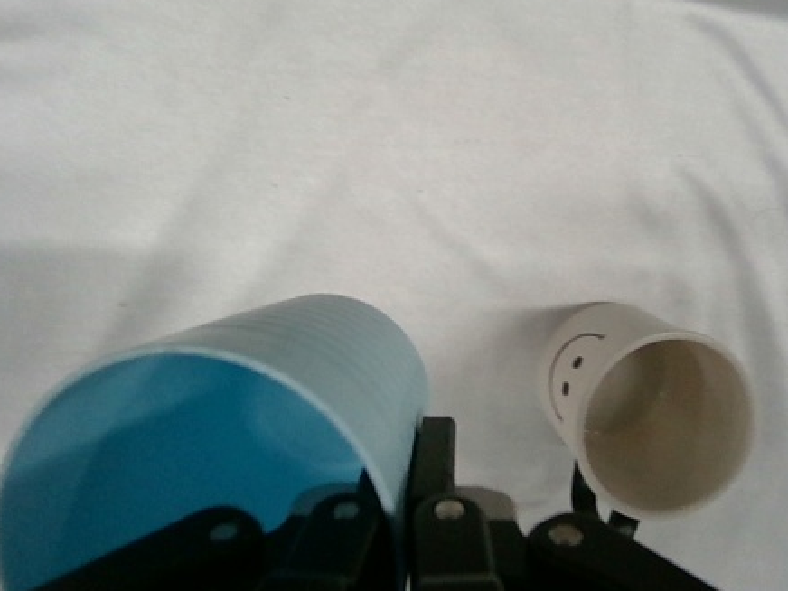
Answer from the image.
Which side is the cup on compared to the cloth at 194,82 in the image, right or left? right
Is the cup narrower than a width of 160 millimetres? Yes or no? yes
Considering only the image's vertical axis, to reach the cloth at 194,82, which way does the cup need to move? up
